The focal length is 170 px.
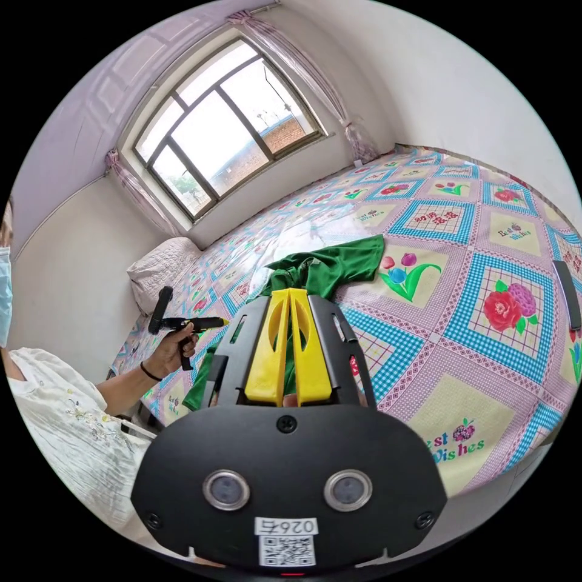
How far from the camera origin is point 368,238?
47.3 centimetres

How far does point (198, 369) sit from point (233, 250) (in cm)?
99.0

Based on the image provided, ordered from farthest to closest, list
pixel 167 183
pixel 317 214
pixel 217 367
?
1. pixel 167 183
2. pixel 317 214
3. pixel 217 367

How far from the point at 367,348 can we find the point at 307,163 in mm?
1759

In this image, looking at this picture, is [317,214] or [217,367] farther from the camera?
[317,214]

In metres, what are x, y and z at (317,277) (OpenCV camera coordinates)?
(0.077, -0.044, 0.482)

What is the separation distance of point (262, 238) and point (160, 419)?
1.120 m

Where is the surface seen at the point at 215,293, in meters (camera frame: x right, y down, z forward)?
(-0.418, -0.002, 0.898)

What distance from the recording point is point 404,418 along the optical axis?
0.178 m

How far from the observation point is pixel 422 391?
0.187 m

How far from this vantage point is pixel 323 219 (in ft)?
2.574

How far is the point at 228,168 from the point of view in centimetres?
166.3

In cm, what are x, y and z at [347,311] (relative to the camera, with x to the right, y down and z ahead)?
(12.9, 4.2, 36.9)

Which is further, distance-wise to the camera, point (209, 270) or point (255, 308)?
point (209, 270)

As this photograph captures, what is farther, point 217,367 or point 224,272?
point 224,272

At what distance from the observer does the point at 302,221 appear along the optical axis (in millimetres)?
906

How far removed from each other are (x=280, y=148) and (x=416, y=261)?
192.8 centimetres

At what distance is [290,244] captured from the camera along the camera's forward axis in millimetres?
781

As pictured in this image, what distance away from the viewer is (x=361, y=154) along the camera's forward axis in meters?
1.177

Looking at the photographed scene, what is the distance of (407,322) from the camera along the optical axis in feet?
0.896

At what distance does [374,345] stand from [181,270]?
2318 millimetres

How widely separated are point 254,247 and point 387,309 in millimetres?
900

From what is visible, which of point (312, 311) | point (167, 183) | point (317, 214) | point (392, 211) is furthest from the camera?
point (167, 183)
